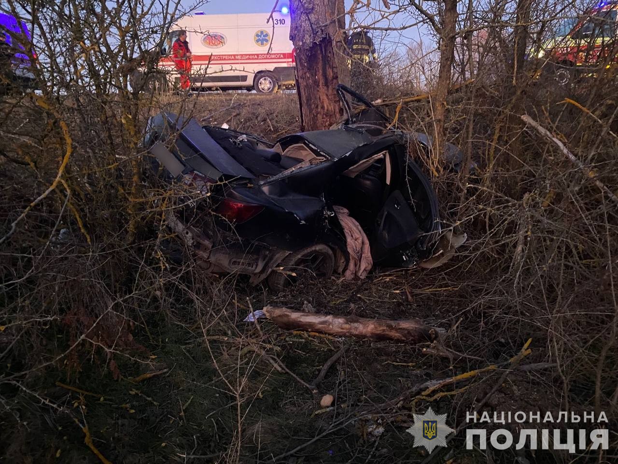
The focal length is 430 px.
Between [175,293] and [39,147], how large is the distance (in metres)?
1.45

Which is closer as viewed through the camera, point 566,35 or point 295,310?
point 295,310

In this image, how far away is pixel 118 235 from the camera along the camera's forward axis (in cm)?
324

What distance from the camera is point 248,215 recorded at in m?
3.32

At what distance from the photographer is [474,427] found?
2.25 m

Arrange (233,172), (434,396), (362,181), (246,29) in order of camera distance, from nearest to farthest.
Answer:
(434,396)
(233,172)
(362,181)
(246,29)

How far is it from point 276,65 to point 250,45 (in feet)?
3.46

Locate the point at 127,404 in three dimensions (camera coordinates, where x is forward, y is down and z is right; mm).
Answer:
(2486, 990, -1043)

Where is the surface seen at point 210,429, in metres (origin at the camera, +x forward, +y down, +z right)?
(2.38, 1.08, -0.54)

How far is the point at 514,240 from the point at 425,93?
9.52ft

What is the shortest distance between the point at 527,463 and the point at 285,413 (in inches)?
50.2

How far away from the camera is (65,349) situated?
2695mm

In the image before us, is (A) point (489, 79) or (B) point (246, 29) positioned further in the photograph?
(B) point (246, 29)

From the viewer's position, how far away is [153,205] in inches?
129

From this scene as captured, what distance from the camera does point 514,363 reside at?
2.53 meters

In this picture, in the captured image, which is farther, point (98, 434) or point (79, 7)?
point (79, 7)

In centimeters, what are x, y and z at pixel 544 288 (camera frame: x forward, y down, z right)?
(273, 36, 149)

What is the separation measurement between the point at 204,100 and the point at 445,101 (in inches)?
98.5

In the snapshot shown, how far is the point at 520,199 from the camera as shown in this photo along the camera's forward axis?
409 centimetres

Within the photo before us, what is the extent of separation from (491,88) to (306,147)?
2.03m

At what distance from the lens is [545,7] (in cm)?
432

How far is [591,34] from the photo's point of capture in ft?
14.0

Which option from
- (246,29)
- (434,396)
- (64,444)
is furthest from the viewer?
(246,29)
